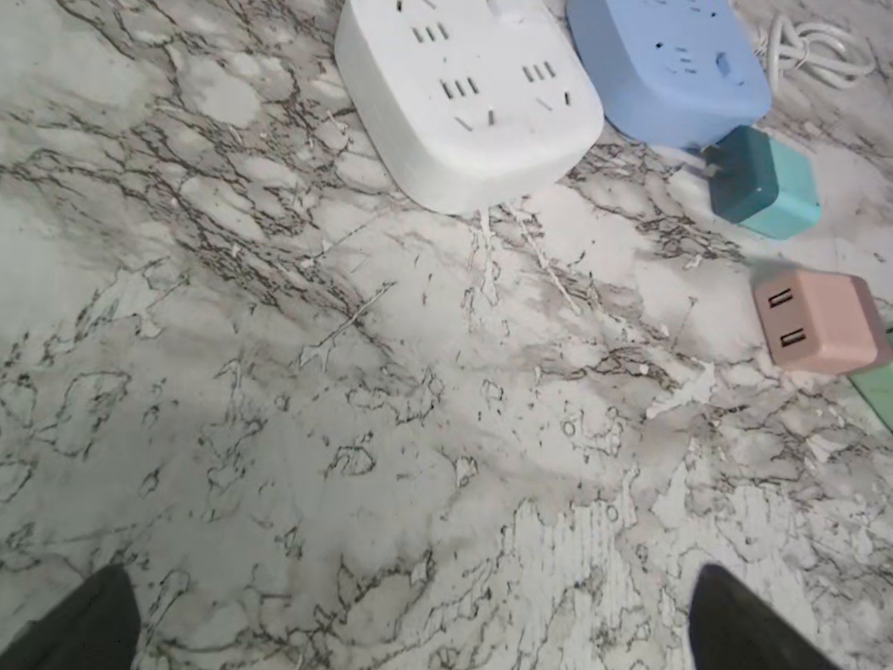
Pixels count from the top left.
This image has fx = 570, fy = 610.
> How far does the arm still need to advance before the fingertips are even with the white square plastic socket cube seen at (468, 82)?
16.6 cm
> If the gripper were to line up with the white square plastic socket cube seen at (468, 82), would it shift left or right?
right
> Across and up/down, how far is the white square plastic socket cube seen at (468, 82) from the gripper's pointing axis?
2.6 cm to the right; 5.1 cm up
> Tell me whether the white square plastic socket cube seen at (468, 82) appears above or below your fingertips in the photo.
above
